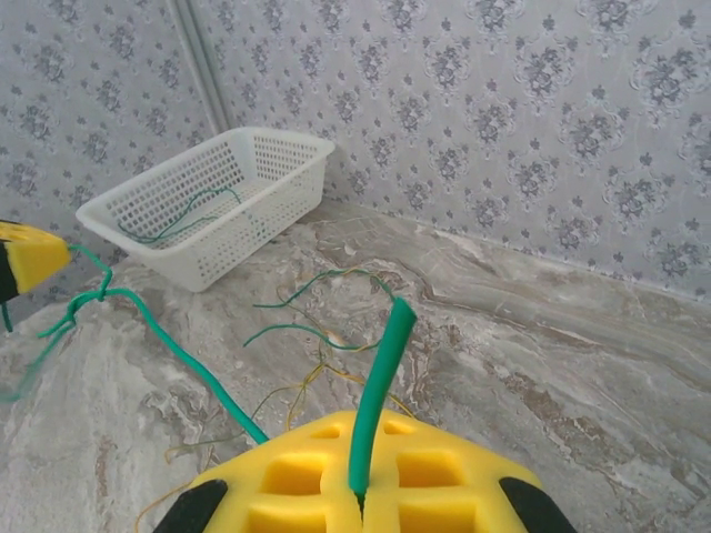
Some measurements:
* **the white basket breadth:** 13 inches.
* **depth at the white basket:** 32 inches.
